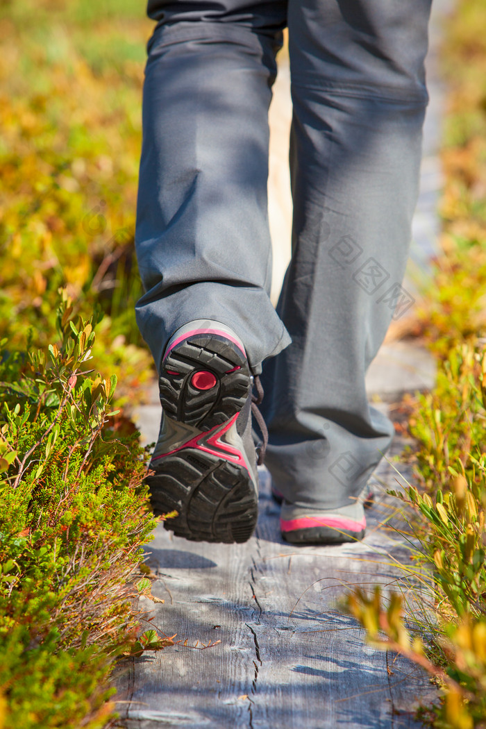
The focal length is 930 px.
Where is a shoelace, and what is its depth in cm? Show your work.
Location: (260, 418)
Endpoints: (255, 375), (262, 463)
Size in the image = √((262 − 255)² + (463 − 375)²) = 88 px
Real size ≈ 10.9 cm
Depth = focal length × real size / size in the image = 930 × 10.9 / 88 = 115.2 cm
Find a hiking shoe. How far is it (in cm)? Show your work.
Location: (205, 436)
Endpoints: (203, 320), (207, 541)
Size in the image = √((207 − 203)² + (541 − 320)²) = 221 px
Real size ≈ 24.5 cm
Depth = focal length × real size / size in the image = 930 × 24.5 / 221 = 103.1 cm
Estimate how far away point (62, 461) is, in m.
1.041
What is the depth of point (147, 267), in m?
1.038
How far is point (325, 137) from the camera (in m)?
1.116
